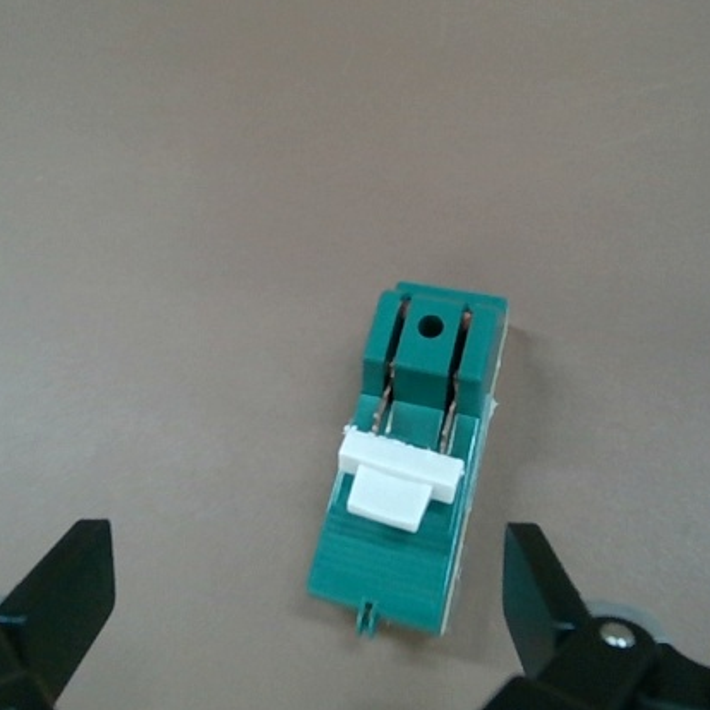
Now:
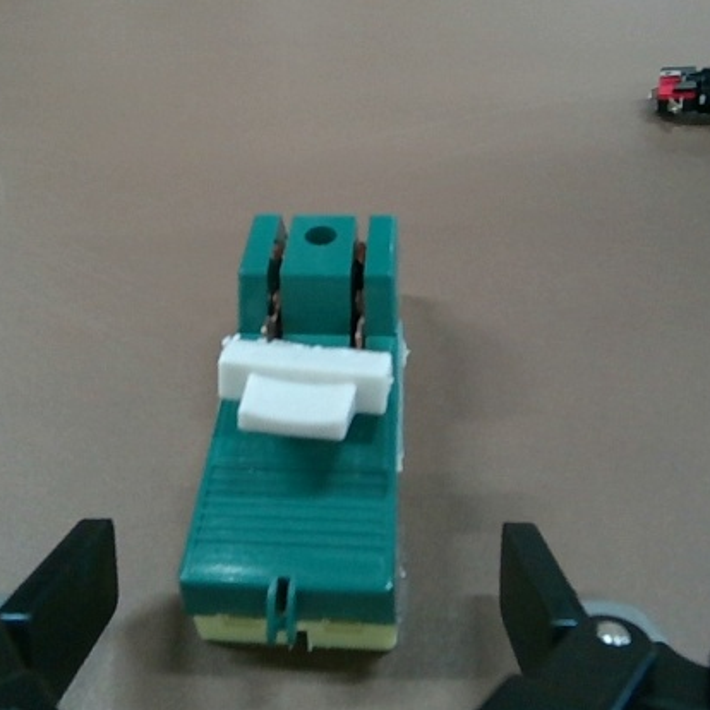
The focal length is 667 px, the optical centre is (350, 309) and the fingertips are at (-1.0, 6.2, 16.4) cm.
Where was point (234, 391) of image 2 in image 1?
[349, 468]
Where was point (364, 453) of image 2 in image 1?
[438, 521]
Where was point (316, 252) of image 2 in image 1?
[424, 346]
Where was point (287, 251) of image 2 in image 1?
[401, 343]
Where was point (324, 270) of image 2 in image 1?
[428, 366]
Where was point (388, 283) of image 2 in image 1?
[477, 386]
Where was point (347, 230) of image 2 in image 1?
[453, 324]
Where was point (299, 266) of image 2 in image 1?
[408, 359]
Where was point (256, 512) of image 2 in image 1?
[357, 551]
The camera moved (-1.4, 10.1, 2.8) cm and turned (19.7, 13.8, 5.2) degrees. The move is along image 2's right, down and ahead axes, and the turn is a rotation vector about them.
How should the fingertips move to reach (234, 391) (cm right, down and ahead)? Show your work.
Same point in image 1: (349, 468)
Lens distortion: small
With the camera's turn undone = (349, 468) rotated by (-19.7, -13.8, -5.2) degrees = (199, 762)
Disparity in y = 762 − 391 = 371 px
Pixels from centre = 762 − 309 = 453 px
Depth = (focal length × move down − pixels from centre × move ahead) ÷ disparity = (667 × 10.1 − 453 × 2.8) ÷ 371 = (6736.7 − 1268.4) ÷ 371 = 5468.3 ÷ 371 = 14.7 cm
Right of the camera = (x − centre x) × depth ÷ focal length = (234 − 350) × 14.7 ÷ 667 = -2.6 cm
Down from the camera = (y − centre y) × depth ÷ focal length = (391 − 309) × 14.7 ÷ 667 = 1.8 cm
From the fingertips = (right, down, depth) − fingertips = (-2.6, 1.8, 14.7) − (-1.0, 6.2, 16.4) = (-1.6, -4.4, -1.7) cm
Is that point where the fingertips would close? no
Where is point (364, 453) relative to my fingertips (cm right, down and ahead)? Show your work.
Same point in image 1: (438, 521)
Lens distortion: small
With the camera's turn undone = (438, 521) rotated by (-19.7, -13.8, -5.2) degrees = (311, 812)
Disparity in y = 812 − 453 = 359 px
Pixels from centre = 812 − 309 = 503 px
Depth = (focal length × move down − pixels from centre × move ahead) ÷ disparity = (667 × 10.1 − 503 × 2.8) ÷ 359 = (6736.7 − 1408.4) ÷ 359 = 5328.3 ÷ 359 = 14.8 cm
Right of the camera = (x − centre x) × depth ÷ focal length = (364 − 350) × 14.8 ÷ 667 = 0.3 cm
Down from the camera = (y − centre y) × depth ÷ focal length = (453 − 309) × 14.8 ÷ 667 = 3.2 cm
From the fingertips = (right, down, depth) − fingertips = (0.3, 3.2, 14.8) − (-1.0, 6.2, 16.4) = (1.3, -3.0, -1.6) cm
Is that point where the fingertips would close? no
